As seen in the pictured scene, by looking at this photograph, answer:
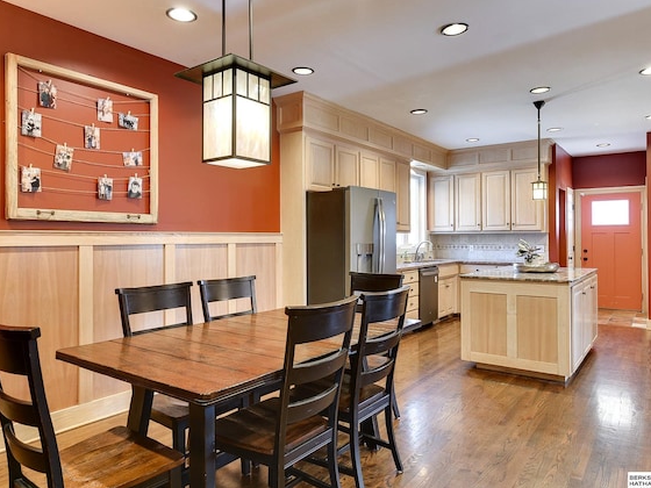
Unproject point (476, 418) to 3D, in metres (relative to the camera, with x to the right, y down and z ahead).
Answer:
(1.02, 1.18, 3.00)

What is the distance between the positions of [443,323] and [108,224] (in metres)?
4.59

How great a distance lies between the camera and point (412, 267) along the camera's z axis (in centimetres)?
560

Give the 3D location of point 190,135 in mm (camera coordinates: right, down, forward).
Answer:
(-1085, -872, 3641)

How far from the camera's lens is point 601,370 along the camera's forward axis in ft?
13.3

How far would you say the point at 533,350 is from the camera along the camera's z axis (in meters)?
3.74

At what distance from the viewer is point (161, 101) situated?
3.46m

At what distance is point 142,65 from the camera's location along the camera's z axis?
335cm

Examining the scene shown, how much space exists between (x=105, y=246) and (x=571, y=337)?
3.61 meters

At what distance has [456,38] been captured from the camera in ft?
10.1

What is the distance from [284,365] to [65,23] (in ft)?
8.92

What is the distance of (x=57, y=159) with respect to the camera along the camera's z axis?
9.47ft

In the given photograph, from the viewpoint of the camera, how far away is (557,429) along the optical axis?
9.21 ft

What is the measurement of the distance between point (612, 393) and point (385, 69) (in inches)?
124

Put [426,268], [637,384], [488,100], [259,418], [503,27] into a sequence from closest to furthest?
[259,418], [503,27], [637,384], [488,100], [426,268]

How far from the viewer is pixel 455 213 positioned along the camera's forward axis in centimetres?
699

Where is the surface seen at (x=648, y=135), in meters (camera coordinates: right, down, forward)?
(4.24, -1.43, 5.78)

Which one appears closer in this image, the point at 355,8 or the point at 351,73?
the point at 355,8

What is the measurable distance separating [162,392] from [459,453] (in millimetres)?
1816

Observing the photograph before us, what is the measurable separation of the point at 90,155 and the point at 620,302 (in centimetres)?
790

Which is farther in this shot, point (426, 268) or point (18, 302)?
point (426, 268)

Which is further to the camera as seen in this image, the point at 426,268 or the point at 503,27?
the point at 426,268

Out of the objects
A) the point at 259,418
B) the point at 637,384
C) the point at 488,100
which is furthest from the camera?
the point at 488,100
